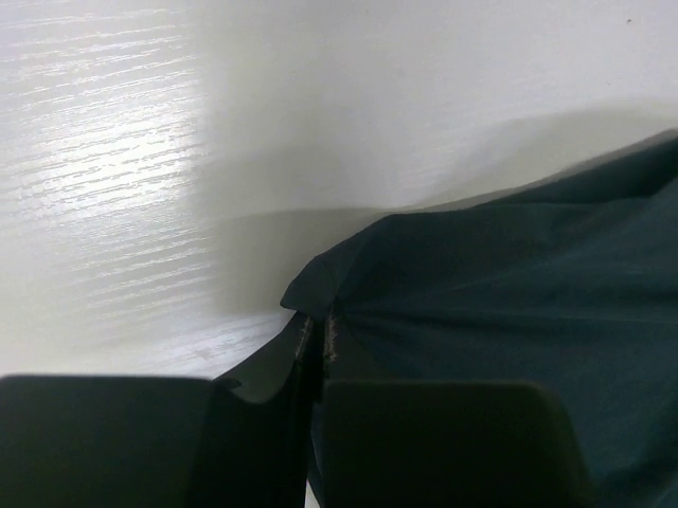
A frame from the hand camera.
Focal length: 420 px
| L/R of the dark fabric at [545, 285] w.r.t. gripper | right |
